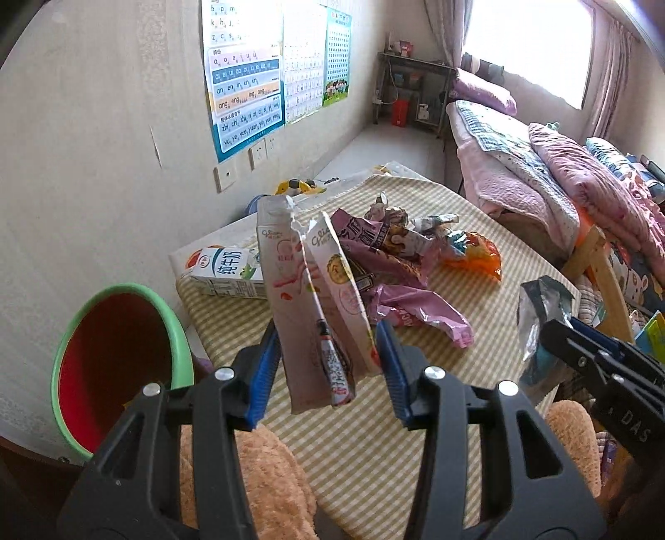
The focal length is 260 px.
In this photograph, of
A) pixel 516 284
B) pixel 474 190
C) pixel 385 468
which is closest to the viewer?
pixel 385 468

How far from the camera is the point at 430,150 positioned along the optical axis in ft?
6.00

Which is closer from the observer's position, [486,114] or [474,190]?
[474,190]

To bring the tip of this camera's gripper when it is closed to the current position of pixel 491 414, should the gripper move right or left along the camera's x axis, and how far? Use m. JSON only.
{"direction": "right", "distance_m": 0.051}

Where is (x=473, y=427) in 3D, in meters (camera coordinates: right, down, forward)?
(0.152, 0.178, 0.199)

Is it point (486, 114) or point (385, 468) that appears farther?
point (486, 114)

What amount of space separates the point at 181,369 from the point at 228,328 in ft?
0.26

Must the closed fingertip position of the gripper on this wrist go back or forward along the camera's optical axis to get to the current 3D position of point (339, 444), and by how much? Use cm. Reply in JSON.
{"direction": "forward", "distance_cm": 6.6}

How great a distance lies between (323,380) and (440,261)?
0.31 metres

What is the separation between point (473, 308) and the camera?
30.8 cm

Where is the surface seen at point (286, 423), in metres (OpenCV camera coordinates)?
(-0.044, 0.157, 0.209)

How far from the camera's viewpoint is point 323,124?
1278 mm

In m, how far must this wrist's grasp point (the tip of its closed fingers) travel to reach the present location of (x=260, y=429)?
0.13

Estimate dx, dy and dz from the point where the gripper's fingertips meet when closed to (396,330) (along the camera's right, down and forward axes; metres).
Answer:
(0.076, 0.046, 0.155)

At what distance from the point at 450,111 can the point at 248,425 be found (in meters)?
2.05

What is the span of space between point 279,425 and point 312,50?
128.6cm

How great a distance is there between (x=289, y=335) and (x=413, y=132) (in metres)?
2.50

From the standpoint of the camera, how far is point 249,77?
0.63 metres

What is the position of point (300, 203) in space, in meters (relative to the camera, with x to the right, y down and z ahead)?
(-0.055, -0.102, 0.444)

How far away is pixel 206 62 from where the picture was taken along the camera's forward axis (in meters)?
0.45

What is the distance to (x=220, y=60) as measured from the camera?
49.2cm

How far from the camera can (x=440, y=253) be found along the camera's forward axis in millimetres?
334

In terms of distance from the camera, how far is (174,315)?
0.25 m

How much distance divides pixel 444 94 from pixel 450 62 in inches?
14.11

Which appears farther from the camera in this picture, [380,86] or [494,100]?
[380,86]

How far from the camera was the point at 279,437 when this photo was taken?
198 millimetres

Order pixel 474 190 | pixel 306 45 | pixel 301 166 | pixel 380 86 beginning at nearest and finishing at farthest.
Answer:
pixel 474 190 < pixel 306 45 < pixel 301 166 < pixel 380 86
